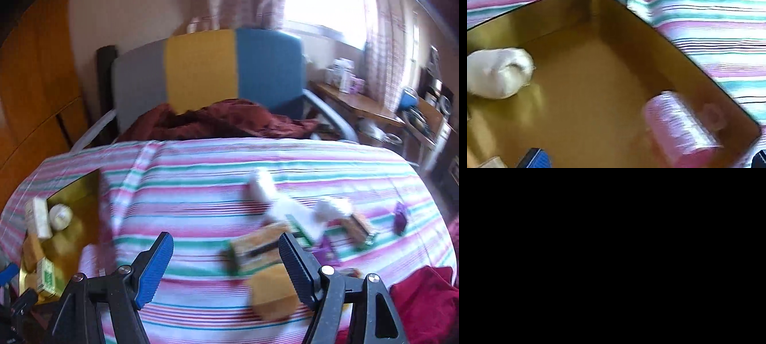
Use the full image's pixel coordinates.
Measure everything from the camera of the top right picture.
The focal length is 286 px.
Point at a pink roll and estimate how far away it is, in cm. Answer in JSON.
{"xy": [682, 135], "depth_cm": 20.8}
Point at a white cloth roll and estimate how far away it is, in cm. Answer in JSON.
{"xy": [497, 72], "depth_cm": 25.3}
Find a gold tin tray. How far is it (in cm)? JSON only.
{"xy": [606, 7], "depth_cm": 34.6}
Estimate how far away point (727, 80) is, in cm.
31.0
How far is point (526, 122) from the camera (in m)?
0.260
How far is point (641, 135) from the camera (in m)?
0.259
